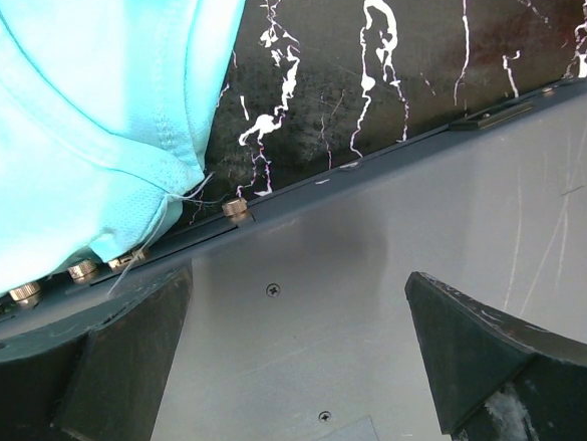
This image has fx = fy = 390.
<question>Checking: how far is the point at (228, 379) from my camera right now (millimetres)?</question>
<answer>166</answer>
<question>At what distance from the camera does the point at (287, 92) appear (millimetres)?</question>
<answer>191</answer>
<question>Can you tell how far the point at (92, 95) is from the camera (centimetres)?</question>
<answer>15.8</answer>
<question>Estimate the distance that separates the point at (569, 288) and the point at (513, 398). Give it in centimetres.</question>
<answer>14.9</answer>
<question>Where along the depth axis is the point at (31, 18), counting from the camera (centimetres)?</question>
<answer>14.6</answer>
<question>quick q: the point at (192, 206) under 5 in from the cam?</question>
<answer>Nope</answer>
